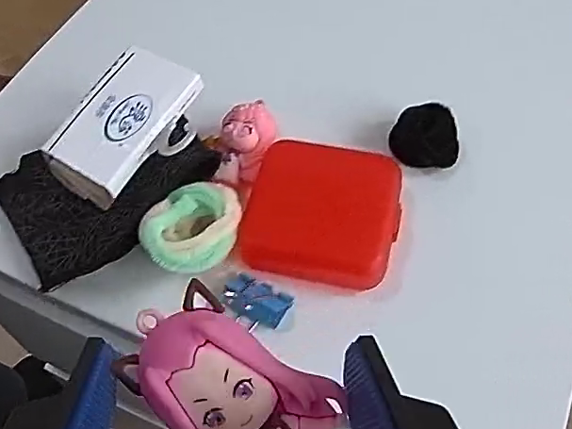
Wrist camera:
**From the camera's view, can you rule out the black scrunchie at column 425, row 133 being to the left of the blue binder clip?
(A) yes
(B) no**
(A)

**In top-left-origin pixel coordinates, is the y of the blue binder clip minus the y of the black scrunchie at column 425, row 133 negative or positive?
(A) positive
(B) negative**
(A)

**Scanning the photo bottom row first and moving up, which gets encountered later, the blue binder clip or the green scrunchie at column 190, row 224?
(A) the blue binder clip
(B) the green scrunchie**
(B)

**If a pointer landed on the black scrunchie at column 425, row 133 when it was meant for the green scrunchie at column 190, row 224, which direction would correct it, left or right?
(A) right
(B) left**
(B)

